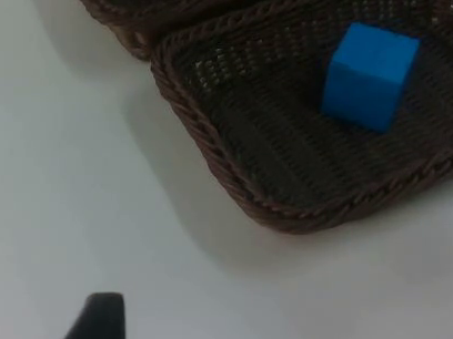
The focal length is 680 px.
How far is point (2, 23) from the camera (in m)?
0.62
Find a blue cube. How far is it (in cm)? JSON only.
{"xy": [368, 72], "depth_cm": 46.6}
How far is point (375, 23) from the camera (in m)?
0.56
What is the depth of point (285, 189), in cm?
46.9
